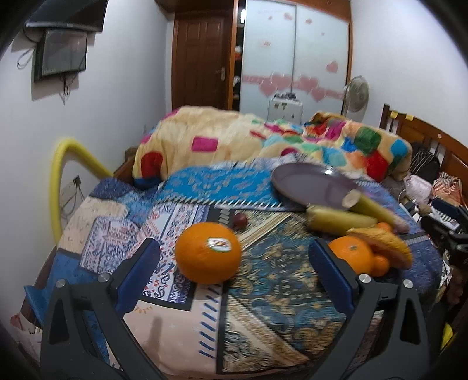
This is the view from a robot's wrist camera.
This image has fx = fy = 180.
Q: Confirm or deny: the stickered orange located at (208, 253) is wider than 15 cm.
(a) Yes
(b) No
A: (b) No
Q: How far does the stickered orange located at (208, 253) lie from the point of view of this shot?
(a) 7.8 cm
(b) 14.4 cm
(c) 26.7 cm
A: (b) 14.4 cm
